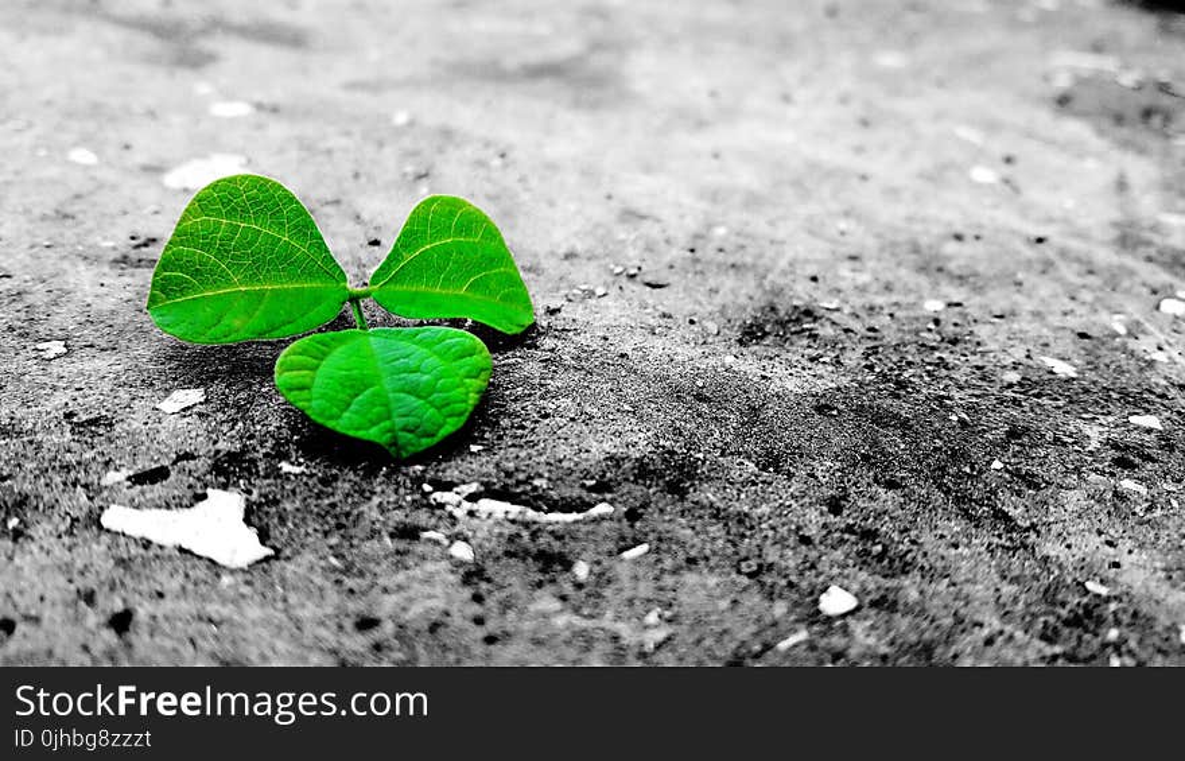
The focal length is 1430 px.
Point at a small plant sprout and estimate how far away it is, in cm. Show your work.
Position in the image: (307, 288)
Edges: (162, 253), (520, 332)
Size in the image = √((520 - 162)² + (332 - 253)²) = 367 px
Actual size ≈ 6.0 cm
Depth = focal length · actual size / size in the image = 1430 · 6.0 / 367 = 23.4 cm
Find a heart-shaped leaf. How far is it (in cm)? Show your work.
Position in the image: (387, 381)
Edges: (276, 379), (484, 384)
Size in the image = √((484 - 276)² + (384 - 379)²) = 208 px
Actual size ≈ 3.3 cm
Depth = focal length · actual size / size in the image = 1430 · 3.3 / 208 = 22.7 cm
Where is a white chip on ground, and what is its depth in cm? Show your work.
Position in the image: (508, 508)
Edges: (428, 497), (610, 515)
Size in the image = √((610 - 428)² + (515 - 497)²) = 183 px
Actual size ≈ 2.8 cm
Depth = focal length · actual size / size in the image = 1430 · 2.8 / 183 = 21.9 cm
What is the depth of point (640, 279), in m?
0.295
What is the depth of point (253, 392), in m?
0.240
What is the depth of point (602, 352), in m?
0.264
